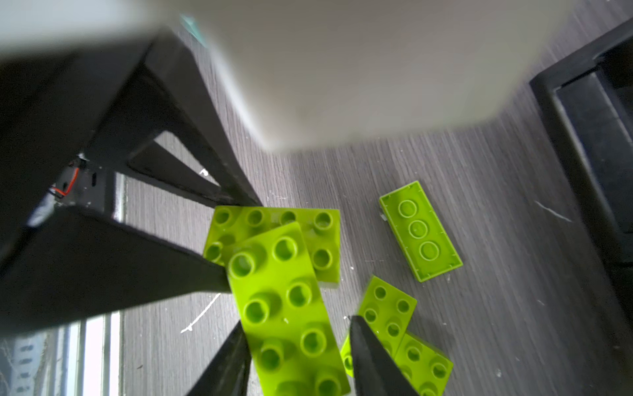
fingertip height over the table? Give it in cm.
Roughly 9.3 cm
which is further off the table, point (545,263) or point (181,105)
Point (181,105)
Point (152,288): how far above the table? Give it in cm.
Roughly 14.3 cm
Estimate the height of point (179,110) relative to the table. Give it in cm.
Roughly 14.0 cm
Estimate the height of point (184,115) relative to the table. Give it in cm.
Roughly 13.8 cm
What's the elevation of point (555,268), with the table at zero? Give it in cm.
Roughly 0.0 cm
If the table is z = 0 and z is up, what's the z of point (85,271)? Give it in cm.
Roughly 15.8 cm
